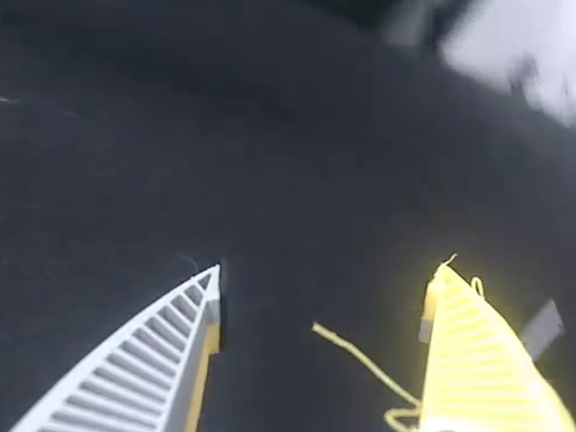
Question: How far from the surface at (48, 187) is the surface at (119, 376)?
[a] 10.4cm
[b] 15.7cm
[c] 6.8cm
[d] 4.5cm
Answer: b

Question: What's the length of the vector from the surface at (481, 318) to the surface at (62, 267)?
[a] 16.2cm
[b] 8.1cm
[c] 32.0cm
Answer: a

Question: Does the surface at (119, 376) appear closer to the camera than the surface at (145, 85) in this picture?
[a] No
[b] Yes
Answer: b

